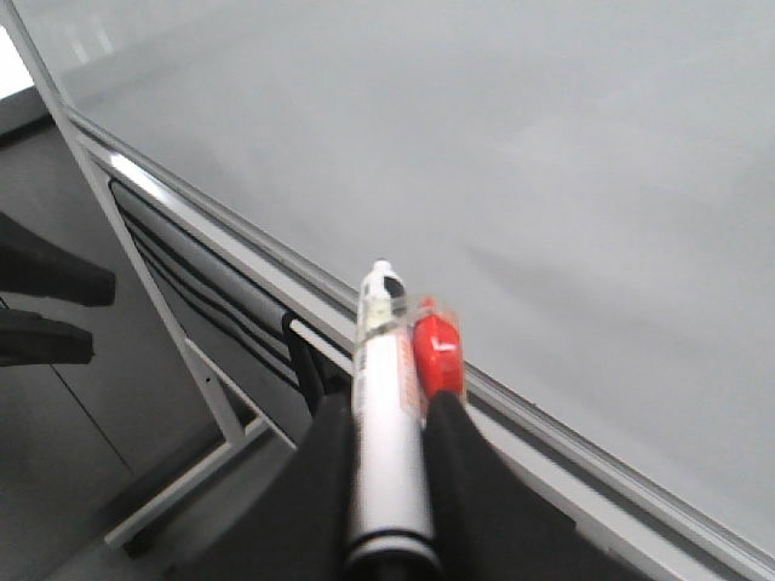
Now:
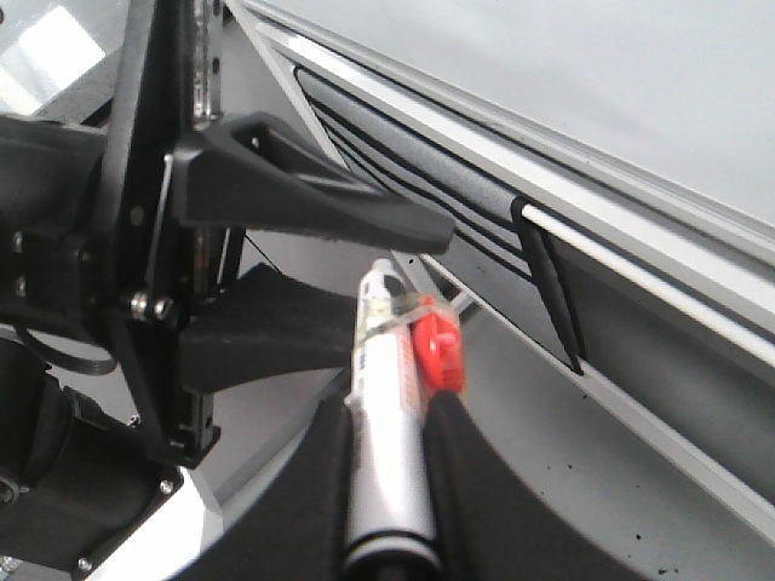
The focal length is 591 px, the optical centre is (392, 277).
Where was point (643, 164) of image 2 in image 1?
[357, 287]
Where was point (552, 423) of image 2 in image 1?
hidden
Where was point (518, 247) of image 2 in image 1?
[288, 357]
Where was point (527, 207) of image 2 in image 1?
[294, 322]
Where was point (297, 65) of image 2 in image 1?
[112, 178]
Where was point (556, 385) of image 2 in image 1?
hidden
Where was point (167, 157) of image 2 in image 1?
out of view
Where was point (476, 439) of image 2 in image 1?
on the gripper
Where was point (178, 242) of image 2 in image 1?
moved
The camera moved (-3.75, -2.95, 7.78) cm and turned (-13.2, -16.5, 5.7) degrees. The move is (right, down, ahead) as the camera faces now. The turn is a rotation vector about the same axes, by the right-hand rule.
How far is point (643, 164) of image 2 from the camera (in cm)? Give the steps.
Match in image 1: (357, 287)
Lens distortion: small
Without the rotation = (357, 287) rotated by (13.2, 16.5, -5.7) degrees = (525, 141)
Parallax in x = 525 - 643 = -118 px
Pixels from centre = 525 - 392 = 133 px
Depth = (focal length * move right - pixels from centre * move ahead) / parallax = (591 * (-3.75) - 133 * 7.78) / (-118) = (-2216.25 - 1034.74) / (-118) = -3250.99 / (-118) = 27.6 cm
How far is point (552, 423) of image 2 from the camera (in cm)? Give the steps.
Match in image 1: hidden, so can't triangulate
Depth ≈ 107.7 cm
